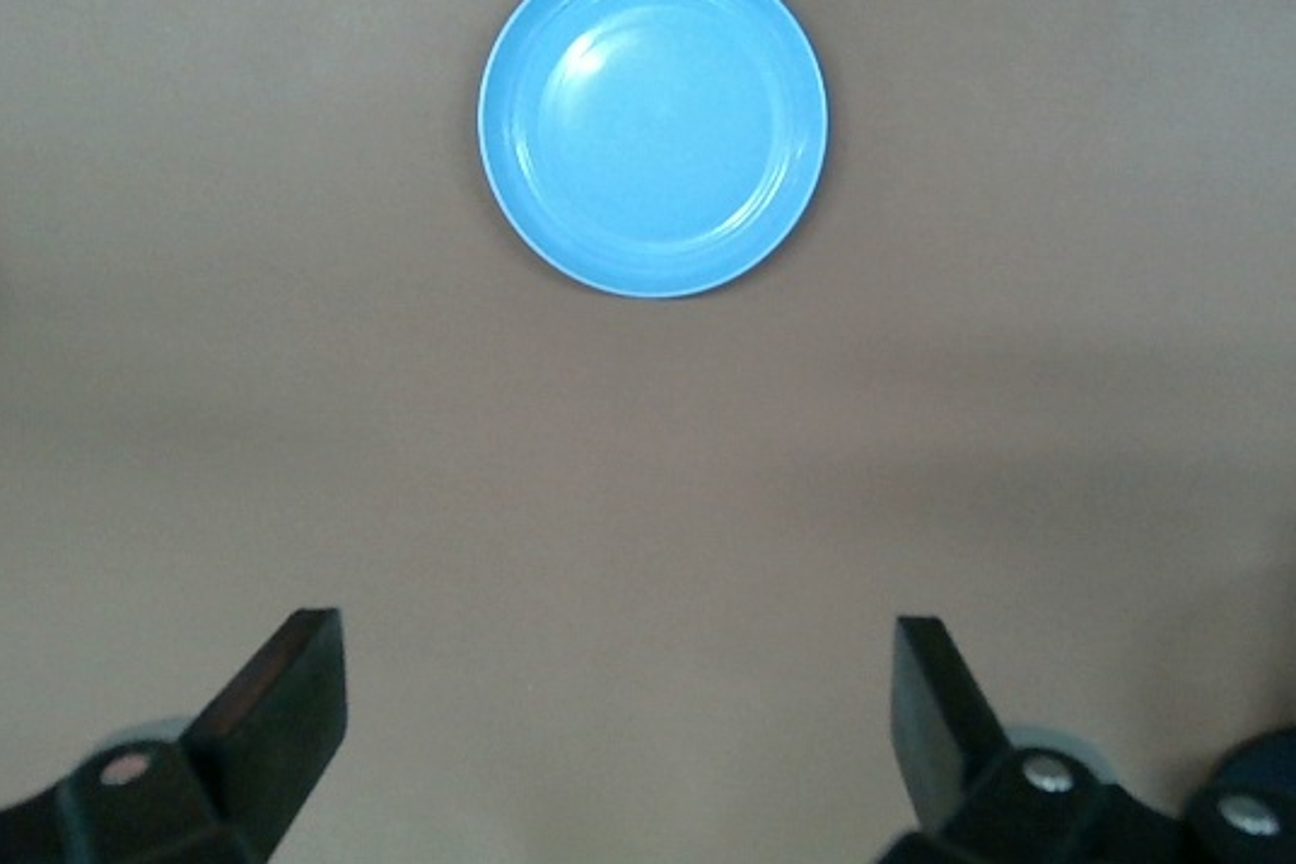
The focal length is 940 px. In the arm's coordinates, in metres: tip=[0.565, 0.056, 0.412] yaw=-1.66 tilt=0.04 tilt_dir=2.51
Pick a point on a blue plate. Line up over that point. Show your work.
Blue plate: pixel (652, 100)
Where the gripper would land: (679, 297)
Error right in the picture ≈ -0.013 m
Error up in the picture ≈ 0.115 m
Picture right, in the arm's axes = (cos(yaw), sin(yaw)) = (cos(-1.66), sin(-1.66)) = (-0.089, -0.996)
Picture up, in the arm's axes = (-sin(yaw), cos(yaw)) = (0.996, -0.089)
Move = error right × picture right + error up × picture up = -0.013 × (-0.089, -0.996) + 0.115 × (0.996, -0.089) = (0.116, 0.003) m
Goal = tip + move = (0.565, 0.056) + (0.116, 0.003) = (0.681, 0.059) m
Distance to move = √(0.116² + 0.003²) = 0.116 m
Lined up before moving (within 0.02 m)? 0.116 ≥ 0.02, so no
